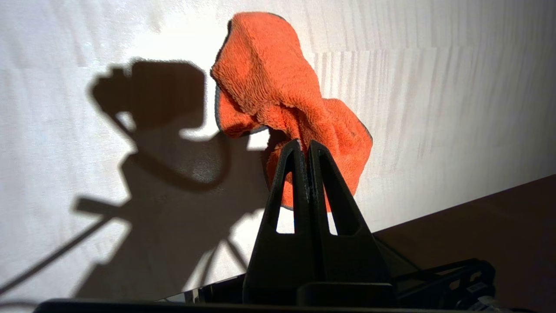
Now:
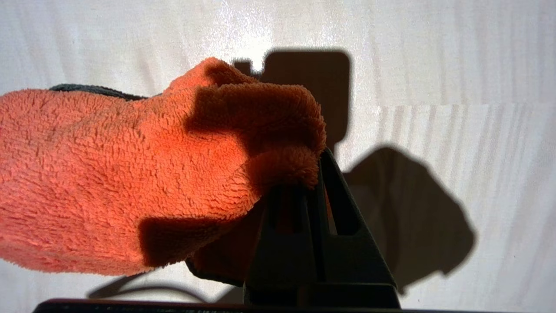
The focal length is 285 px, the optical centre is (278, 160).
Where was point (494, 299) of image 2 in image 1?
[383, 169]
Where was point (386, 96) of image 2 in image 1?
[317, 46]
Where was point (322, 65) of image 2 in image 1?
hidden
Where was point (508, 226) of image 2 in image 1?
[385, 123]
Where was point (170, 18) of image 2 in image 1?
out of view
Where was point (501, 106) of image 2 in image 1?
[375, 51]
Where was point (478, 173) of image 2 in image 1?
[368, 92]
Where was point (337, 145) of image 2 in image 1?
hidden
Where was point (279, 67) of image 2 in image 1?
hidden
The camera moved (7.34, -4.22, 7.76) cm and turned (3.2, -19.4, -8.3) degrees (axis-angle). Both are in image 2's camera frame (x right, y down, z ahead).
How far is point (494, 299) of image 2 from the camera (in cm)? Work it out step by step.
Match in image 1: (383, 169)
Lens distortion: small
Corrected for the turn = (383, 169) rotated by (-3.2, 19.4, 8.3) degrees = (510, 215)
Disparity in y = 215 - 299 = -84 px
Pixels from centre = 215 - 160 = 55 px
Depth = (focal length * move down - pixels from centre * move ahead) / disparity = (285 * (-4.22) - 55 * 7.76) / (-84) = (-1202.7 - 426.8) / (-84) = -1629.5 / (-84) = 19.4 cm
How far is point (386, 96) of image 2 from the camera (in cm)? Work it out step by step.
Match in image 1: (317, 46)
Lens distortion: small
Corrected for the turn = (317, 46) rotated by (-3.2, 19.4, 8.3) degrees = (440, 66)
Disparity in x = 440 - 386 = 54 px
Pixels from centre = 440 - 278 = 162 px
Depth = (focal length * move right - pixels from centre * move ahead) / disparity = (285 * 7.34 - 162 * 7.76) / 54 = (2091.9 - 1257.12) / 54 = 834.78 / 54 = 15.5 cm
